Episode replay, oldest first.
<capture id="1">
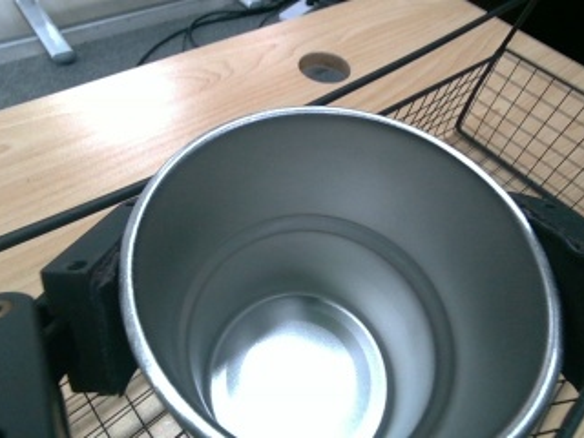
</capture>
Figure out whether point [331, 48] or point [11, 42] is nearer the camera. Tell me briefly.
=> Point [331, 48], it seems.
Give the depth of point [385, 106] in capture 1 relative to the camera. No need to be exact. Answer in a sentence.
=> Its depth is about 34 cm.
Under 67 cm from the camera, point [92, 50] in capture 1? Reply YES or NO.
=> NO.
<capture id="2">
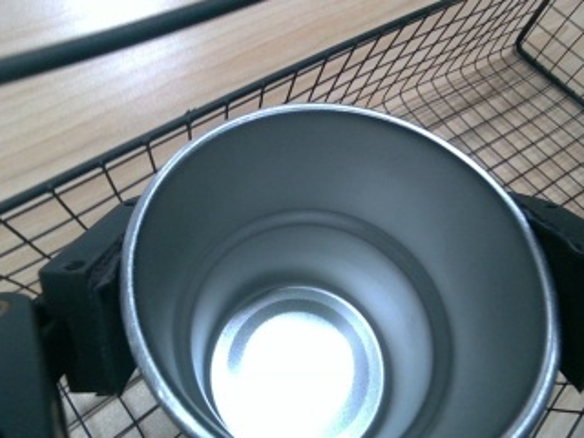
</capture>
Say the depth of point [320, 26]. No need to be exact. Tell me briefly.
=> 26 cm, roughly.
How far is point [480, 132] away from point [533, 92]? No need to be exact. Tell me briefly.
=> 6 cm
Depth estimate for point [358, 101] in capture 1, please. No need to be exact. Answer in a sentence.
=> Point [358, 101] in capture 1 sits about 34 cm away.
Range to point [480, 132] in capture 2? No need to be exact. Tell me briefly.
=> Maybe 23 cm.
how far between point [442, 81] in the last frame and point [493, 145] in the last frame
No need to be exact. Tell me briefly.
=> Roughly 5 cm in a straight line.
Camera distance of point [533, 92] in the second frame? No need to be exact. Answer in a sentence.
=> Point [533, 92] in the second frame sits about 25 cm away.
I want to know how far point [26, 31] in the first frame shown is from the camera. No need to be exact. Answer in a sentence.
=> Point [26, 31] in the first frame shown sits about 138 cm away.
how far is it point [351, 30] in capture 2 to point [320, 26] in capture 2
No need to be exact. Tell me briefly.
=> Straight line: 2 cm.
